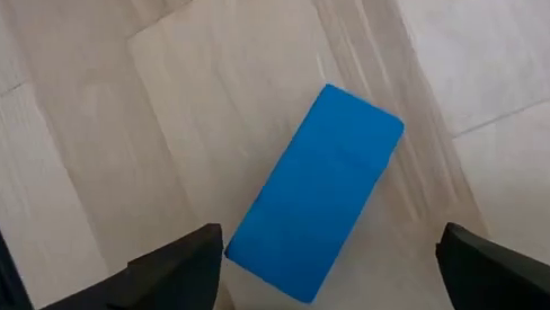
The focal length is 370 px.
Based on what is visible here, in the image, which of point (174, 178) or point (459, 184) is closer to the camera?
point (459, 184)

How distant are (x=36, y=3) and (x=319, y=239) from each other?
140 millimetres

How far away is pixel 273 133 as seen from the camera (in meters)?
0.127

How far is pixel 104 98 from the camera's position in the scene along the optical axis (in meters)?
0.144

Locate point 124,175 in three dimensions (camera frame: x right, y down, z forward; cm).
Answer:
(-5.7, 0.8, 14.3)

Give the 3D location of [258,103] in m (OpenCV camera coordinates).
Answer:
(-0.005, -0.018, 0.127)

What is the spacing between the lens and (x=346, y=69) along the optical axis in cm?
11.9

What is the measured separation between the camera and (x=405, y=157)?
115 mm

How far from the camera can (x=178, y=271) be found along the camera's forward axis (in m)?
0.074

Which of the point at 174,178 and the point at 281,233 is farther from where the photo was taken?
the point at 174,178

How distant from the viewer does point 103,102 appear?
14.4 cm

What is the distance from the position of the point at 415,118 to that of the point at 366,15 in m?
0.036

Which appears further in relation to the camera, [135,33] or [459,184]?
[135,33]

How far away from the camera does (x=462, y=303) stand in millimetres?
87

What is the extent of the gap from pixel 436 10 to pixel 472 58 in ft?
0.060

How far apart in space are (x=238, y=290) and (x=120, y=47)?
99 mm

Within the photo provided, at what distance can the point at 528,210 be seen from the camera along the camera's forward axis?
0.106m

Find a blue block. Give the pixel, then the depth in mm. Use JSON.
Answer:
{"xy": [316, 191], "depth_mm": 107}
